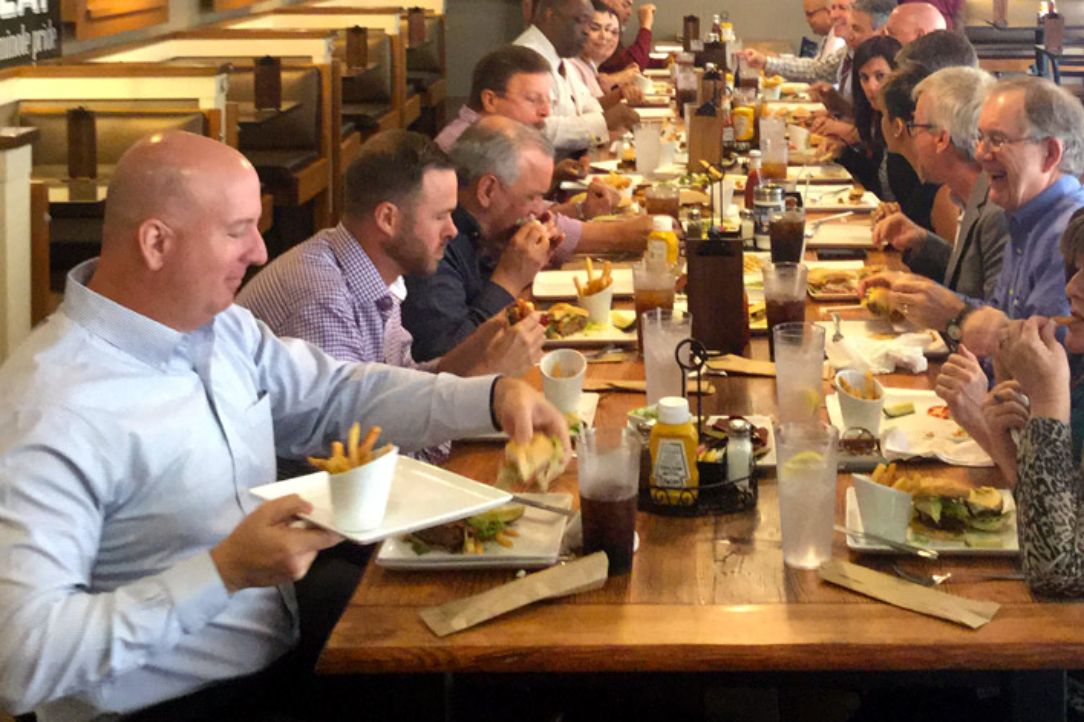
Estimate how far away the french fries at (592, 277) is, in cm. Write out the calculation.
Edge pixels: (589, 257), (589, 296)
Actual size ≈ 7.7 cm
Apparent size = 296 - 257 = 39 px
Focal length ≈ 1500 px
Depth = focal length * actual size / apparent size = 1500 * 7.7 / 39 = 296.2 cm
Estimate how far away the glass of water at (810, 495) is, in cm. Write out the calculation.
Edge pixels: (805, 423), (805, 569)
Actual size ≈ 17.3 cm
Apparent size = 569 - 423 = 146 px
Depth = focal length * actual size / apparent size = 1500 * 17.3 / 146 = 177.7 cm
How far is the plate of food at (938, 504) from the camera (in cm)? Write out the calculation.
Edge pixels: (846, 508), (1016, 513)
Actual size ≈ 20.9 cm
Apparent size = sqrt((1016 - 846)^2 + (513 - 508)^2) = 170 px
Depth = focal length * actual size / apparent size = 1500 * 20.9 / 170 = 184.4 cm
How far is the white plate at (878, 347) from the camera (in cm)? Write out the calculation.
Edge pixels: (825, 337), (944, 352)
Actual size ≈ 22.9 cm
Apparent size = sqrt((944 - 825)^2 + (352 - 337)^2) = 120 px
Depth = focal length * actual size / apparent size = 1500 * 22.9 / 120 = 286.2 cm
